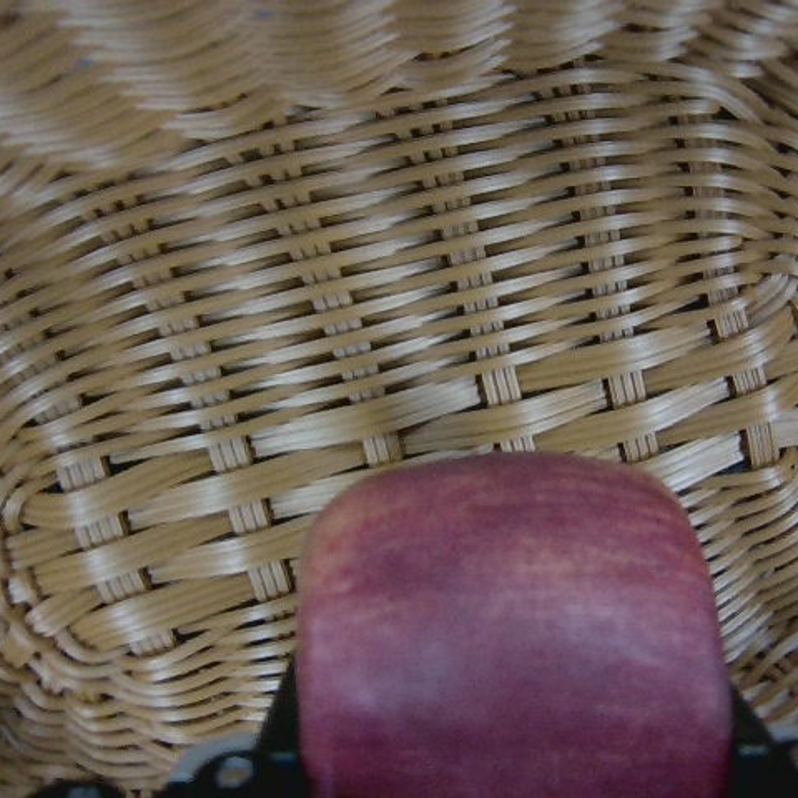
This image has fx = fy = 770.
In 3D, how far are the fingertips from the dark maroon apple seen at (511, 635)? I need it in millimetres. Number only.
45
